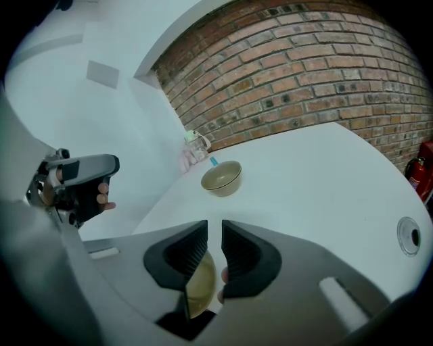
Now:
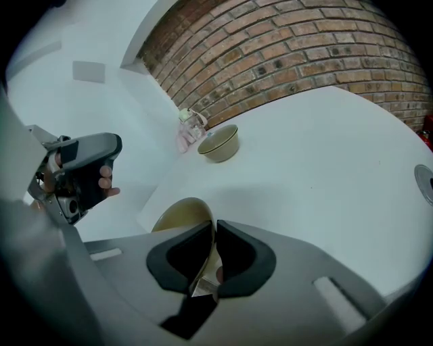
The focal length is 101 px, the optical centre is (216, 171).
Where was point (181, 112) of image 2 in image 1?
[187, 133]
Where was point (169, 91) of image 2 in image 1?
[178, 109]
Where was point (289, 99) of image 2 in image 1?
[292, 133]
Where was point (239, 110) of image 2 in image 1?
[243, 138]
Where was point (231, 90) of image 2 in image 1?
[237, 118]
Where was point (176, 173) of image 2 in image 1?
[176, 195]
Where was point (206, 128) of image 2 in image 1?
[208, 151]
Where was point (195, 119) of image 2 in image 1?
[199, 141]
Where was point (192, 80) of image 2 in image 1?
[201, 103]
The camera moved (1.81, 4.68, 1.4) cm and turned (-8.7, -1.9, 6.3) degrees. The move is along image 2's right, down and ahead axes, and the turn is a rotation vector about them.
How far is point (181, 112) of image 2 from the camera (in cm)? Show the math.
Match in image 1: (187, 133)
Lens distortion: too large to triangulate
Depth ~ 48.4 cm
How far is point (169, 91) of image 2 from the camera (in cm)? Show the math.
Match in image 1: (178, 109)
Lens distortion: too large to triangulate
Depth ~ 50.2 cm
